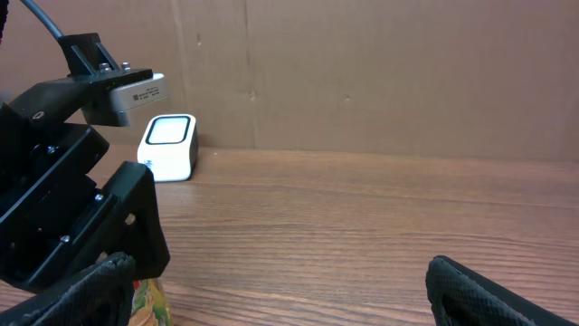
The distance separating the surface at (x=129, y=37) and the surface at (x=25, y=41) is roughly 10.2in.
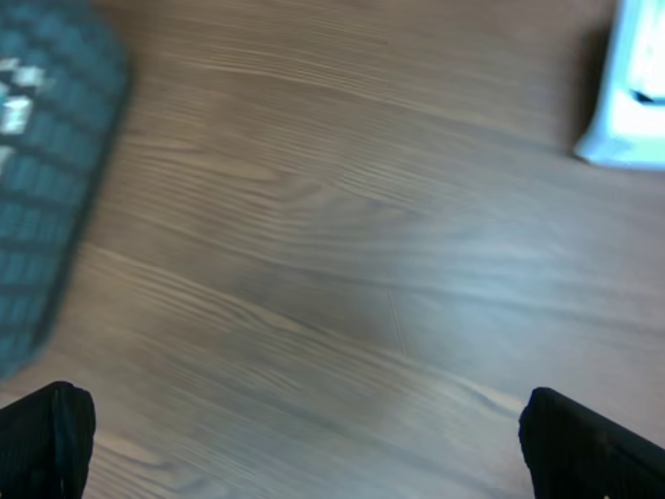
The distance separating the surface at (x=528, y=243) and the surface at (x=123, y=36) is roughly 17.5in.
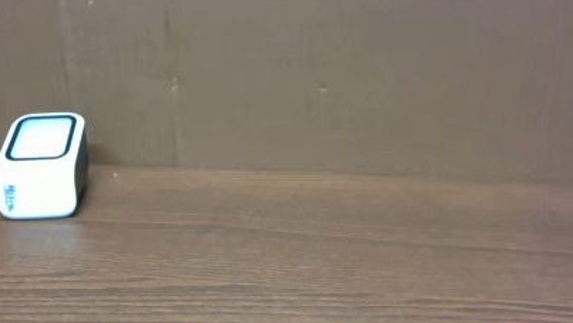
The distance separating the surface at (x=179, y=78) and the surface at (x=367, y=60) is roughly 9.4in.
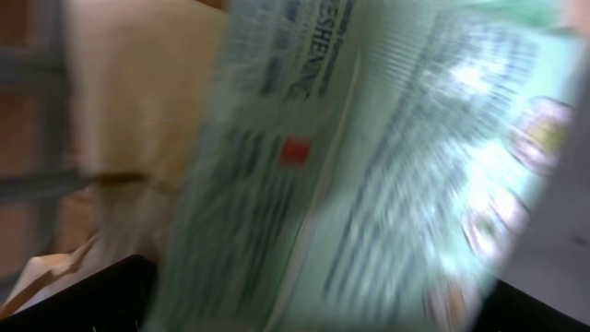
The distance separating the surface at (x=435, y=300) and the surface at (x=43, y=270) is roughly 4.8in.
